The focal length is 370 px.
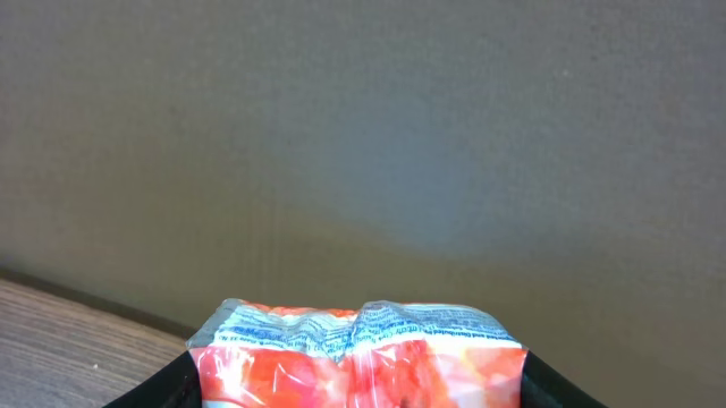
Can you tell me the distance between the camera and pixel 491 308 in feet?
0.592

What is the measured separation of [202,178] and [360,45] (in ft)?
0.336

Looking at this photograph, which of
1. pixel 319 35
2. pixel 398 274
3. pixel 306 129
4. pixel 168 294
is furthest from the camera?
pixel 168 294

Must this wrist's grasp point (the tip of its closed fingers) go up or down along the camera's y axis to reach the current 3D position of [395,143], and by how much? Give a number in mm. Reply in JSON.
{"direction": "up", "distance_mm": 57}

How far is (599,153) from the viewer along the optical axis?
0.396ft

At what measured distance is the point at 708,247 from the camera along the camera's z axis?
13.1cm

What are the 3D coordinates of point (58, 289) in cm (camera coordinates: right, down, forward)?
(-22.4, 6.4, 27.1)

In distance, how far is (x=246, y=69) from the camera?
0.135 metres

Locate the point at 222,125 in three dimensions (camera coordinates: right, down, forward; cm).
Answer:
(-5.7, -3.3, 15.4)

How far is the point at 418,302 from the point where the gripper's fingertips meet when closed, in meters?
0.103

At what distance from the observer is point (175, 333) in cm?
25.9

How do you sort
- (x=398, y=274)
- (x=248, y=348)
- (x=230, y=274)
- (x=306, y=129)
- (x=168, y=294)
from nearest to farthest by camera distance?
(x=248, y=348) → (x=306, y=129) → (x=398, y=274) → (x=230, y=274) → (x=168, y=294)

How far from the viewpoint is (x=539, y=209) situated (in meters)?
0.140

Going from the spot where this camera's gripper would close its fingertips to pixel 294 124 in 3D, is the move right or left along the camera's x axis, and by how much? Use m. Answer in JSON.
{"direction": "left", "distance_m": 0.025}

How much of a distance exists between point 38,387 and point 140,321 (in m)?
0.061

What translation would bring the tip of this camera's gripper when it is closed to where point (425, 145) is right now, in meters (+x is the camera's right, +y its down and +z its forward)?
(0.025, -0.056, 0.041)

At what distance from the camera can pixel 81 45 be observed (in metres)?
0.146

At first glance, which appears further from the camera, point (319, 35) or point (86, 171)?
point (86, 171)

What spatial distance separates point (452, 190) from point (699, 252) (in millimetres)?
91

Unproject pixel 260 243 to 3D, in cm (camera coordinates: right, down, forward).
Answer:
(-5.2, 2.1, 19.4)

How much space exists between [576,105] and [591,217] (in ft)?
0.152

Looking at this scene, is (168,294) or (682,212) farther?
(168,294)

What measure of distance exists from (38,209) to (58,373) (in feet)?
0.338

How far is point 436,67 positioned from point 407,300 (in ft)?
0.397

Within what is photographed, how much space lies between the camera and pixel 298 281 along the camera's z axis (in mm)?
206

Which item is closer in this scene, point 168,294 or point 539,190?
point 539,190

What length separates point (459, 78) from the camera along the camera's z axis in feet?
0.386
